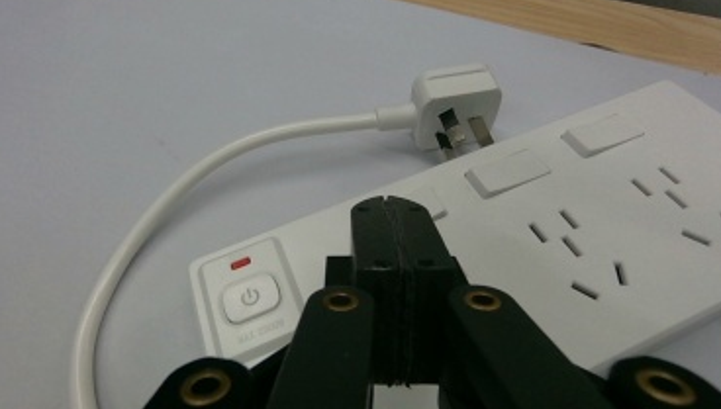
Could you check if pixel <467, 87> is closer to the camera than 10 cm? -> No.
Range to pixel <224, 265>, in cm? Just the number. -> 14.3
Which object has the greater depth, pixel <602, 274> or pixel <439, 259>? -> pixel <602, 274>
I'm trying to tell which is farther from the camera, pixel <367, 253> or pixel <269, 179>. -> pixel <269, 179>
